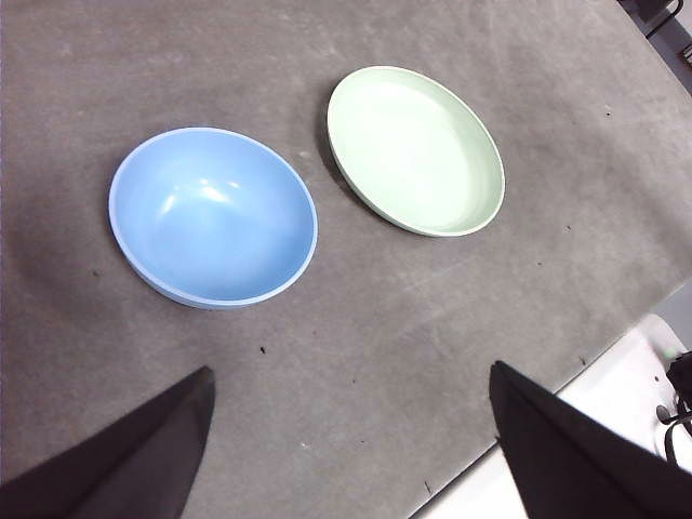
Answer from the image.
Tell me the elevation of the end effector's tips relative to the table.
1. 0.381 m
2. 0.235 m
2.
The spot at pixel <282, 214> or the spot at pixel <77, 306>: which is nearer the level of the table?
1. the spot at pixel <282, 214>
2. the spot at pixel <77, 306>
2.
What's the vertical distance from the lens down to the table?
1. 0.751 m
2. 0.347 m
2.
